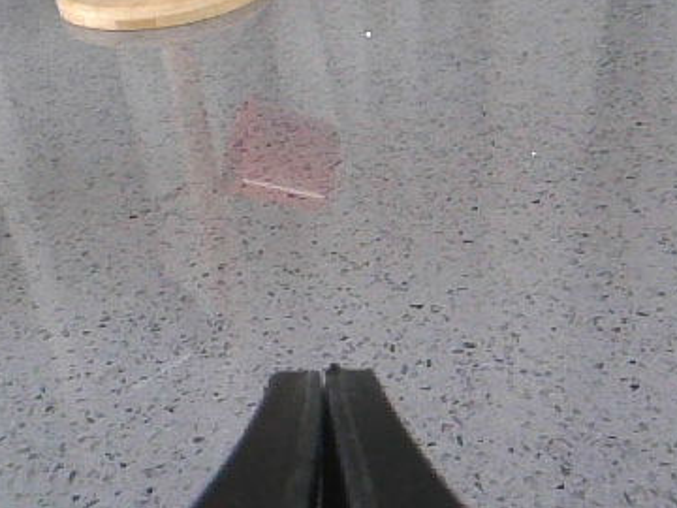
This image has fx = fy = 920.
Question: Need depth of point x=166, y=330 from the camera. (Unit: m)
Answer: 0.288

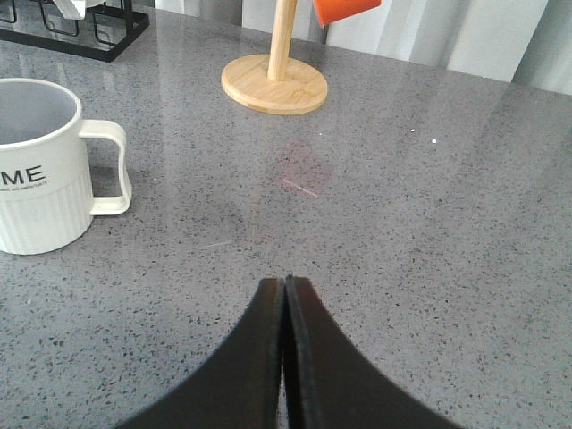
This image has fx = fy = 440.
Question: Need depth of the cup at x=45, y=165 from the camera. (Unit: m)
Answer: 0.275

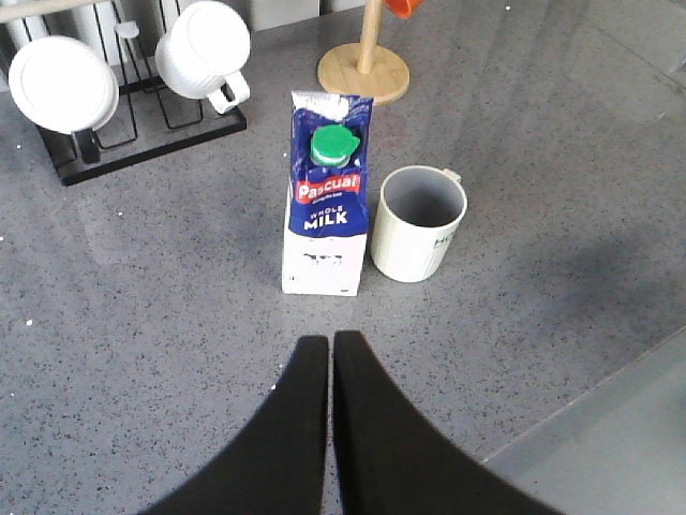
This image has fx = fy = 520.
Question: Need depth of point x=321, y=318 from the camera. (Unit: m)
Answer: 0.520

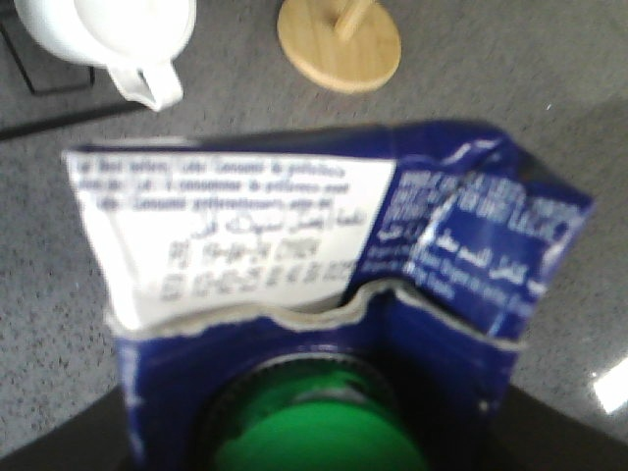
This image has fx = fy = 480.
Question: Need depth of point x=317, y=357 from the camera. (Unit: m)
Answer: 0.075

